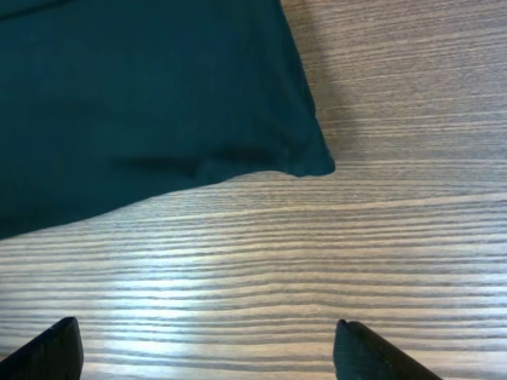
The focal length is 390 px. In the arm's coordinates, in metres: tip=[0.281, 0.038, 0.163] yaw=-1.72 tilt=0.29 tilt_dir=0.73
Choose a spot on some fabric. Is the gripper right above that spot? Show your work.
Fabric: pixel (49, 98)
Where the gripper would land: (277, 184)
Error right in the picture ≈ -0.168 m
Error up in the picture ≈ 0.056 m
Picture right, in the arm's axes = (cos(yaw), sin(yaw)) = (cos(-1.72), sin(-1.72)) = (-0.149, -0.989)
Picture up, in the arm's axes = (-sin(yaw), cos(yaw)) = (0.989, -0.149)
Move = error right × picture right + error up × picture up = -0.168 × (-0.149, -0.989) + 0.056 × (0.989, -0.149) = (0.080, 0.158) m
Goal = tip + move = (0.281, 0.038) + (0.080, 0.158) = (0.361, 0.196) m
Distance to move = √(0.080² + 0.158²) = 0.177 m
Lined up (within 0.02 m)? 0.177 ≥ 0.02, so no
